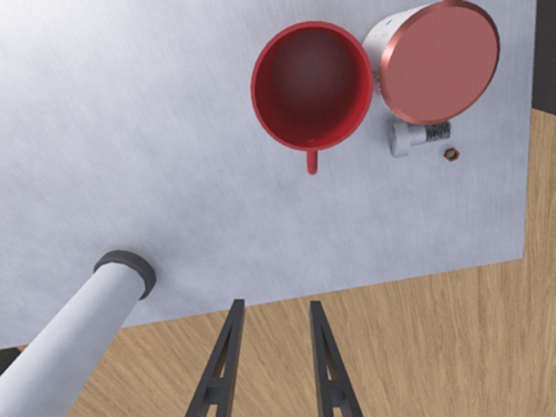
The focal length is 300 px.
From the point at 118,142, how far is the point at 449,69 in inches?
13.64

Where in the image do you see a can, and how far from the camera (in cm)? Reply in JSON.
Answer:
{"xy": [433, 60], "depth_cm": 18.9}

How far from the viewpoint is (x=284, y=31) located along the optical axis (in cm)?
18.9

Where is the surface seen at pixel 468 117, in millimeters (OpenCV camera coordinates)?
(197, -94, 306)

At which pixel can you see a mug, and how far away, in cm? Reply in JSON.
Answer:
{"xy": [312, 87], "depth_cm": 30.2}

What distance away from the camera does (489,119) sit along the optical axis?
0.30 meters

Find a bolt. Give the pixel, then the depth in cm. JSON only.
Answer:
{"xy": [414, 135], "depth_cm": 29.3}

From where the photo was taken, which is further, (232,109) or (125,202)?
(125,202)

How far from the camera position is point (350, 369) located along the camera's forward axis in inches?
61.96

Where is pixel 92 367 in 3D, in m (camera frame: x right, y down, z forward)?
(-0.209, 0.180, 0.335)

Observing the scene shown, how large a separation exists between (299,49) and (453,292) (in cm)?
130.0

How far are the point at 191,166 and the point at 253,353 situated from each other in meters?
1.47

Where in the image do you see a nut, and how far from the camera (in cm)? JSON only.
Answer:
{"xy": [453, 156], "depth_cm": 32.5}

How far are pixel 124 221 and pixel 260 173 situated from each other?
0.691ft

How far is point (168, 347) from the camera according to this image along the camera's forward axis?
1.63 m

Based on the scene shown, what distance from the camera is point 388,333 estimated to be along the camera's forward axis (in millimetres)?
1406

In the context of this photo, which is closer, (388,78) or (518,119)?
(388,78)

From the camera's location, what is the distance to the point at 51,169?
0.39m

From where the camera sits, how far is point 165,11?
0.936ft

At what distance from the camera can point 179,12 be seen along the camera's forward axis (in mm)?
285

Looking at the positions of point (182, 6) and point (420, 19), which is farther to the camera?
point (182, 6)
